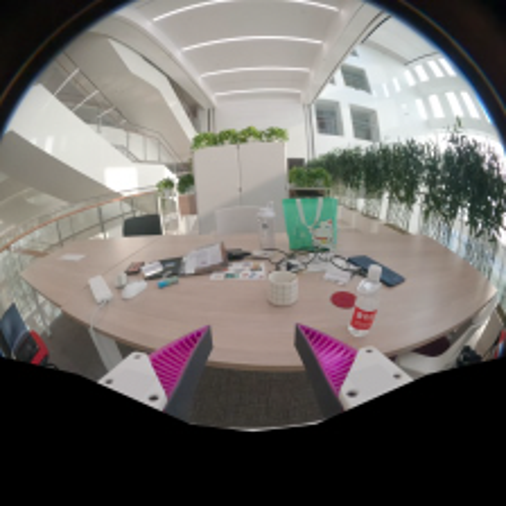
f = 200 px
1. Which way should the wrist shift in the image, right or left, to go from hovering above the red round lid to hovering above the green plant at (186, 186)?
Options: left | right
left
2. To focus on the white cup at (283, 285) instead of the green plant, should a photographer set the lens nearer or farther?
Options: farther | nearer
nearer
3. If the photo is trimmed a little at a time from the bottom, which of the green plant or the white cup gets cut off first?
Options: the white cup | the green plant
the white cup
4. If the red round lid were slid straight up to the top edge of the photo, would it still be in the right half?
Options: yes | no
yes
5. If the picture were mirrored vertically, on which side of the white cup would the green plant show up, left or right?
Options: left | right
left
6. In a re-render with exponential distance fog, which would show weaker contrast, the white cup or the green plant?
Options: the white cup | the green plant
the green plant
